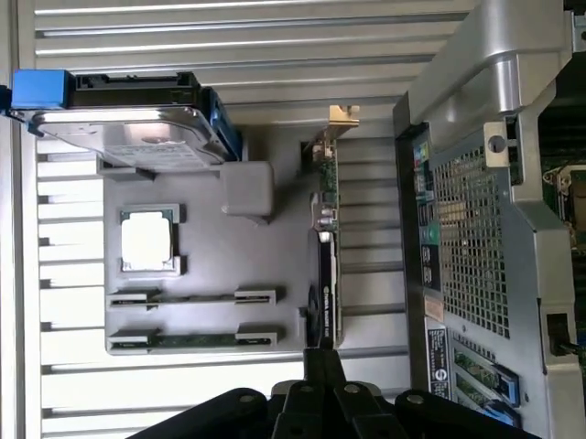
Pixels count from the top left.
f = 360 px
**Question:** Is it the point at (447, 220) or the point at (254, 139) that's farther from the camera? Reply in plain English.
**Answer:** the point at (254, 139)

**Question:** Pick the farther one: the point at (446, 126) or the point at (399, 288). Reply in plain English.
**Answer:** The point at (399, 288).

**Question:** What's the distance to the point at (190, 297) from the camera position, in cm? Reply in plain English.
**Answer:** Depth: 32.6 cm.

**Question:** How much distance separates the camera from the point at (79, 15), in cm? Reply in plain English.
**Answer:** It's roughly 35.2 cm from the lens.

